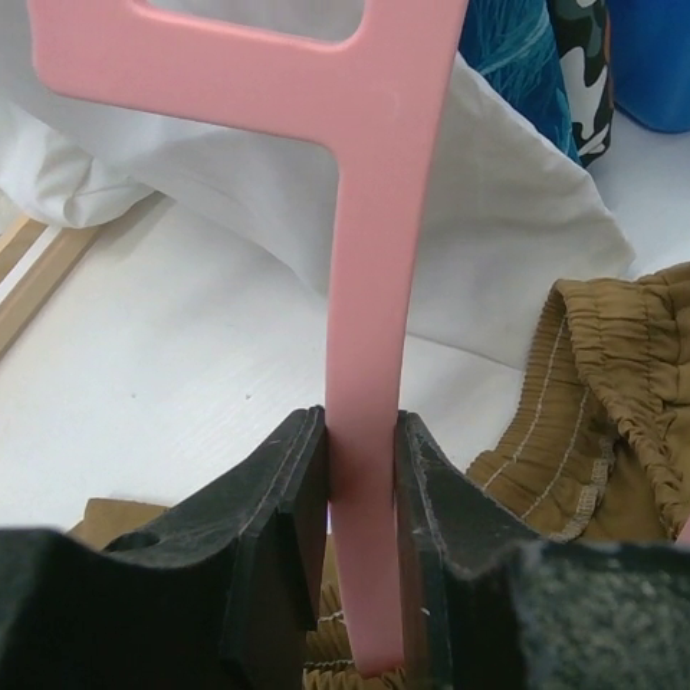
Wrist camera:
left or right to line up w/ the brown shorts at pixel column 657, row 345?
Right
What's the approach-axis offset to the brown shorts at pixel column 657, row 345 from the fingertips? Round it.
0.07 metres
